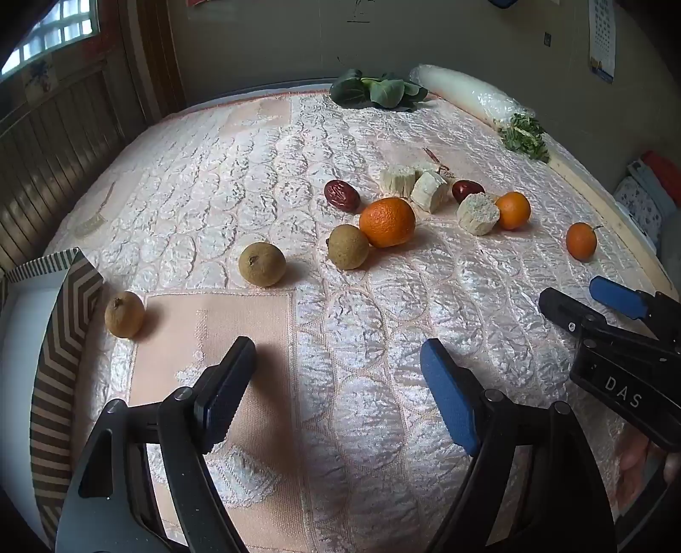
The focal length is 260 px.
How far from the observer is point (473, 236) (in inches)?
6.55

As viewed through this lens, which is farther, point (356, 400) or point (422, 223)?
point (422, 223)

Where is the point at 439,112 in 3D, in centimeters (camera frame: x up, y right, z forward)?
(25.9, 16.0, 32.7)

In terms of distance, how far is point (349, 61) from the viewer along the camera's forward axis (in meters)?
0.479

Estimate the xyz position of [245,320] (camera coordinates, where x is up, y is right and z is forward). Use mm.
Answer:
(-22, -47, 129)

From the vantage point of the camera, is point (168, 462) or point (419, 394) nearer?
point (168, 462)

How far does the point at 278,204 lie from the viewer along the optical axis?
18.6 cm

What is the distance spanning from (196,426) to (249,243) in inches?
4.81

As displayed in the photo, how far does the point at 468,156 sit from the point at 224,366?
29.3cm

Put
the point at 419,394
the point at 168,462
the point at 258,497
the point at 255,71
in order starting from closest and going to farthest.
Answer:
the point at 168,462, the point at 258,497, the point at 419,394, the point at 255,71

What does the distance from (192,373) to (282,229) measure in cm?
10.5

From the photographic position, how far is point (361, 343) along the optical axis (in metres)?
0.121

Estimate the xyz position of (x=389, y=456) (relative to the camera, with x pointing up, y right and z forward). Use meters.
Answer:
(-0.075, 0.022, 0.090)

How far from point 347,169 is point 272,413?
0.194 m

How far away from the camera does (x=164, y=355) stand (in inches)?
4.51

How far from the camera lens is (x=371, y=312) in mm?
131

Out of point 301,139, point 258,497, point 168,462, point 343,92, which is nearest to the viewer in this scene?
point 168,462

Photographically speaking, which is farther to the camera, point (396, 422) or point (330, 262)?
point (330, 262)

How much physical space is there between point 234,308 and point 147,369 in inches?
2.49

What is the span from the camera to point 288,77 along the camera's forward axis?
505 mm

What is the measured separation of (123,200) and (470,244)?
340 mm

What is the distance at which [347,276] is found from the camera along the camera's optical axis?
14.6 centimetres

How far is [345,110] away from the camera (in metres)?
0.314
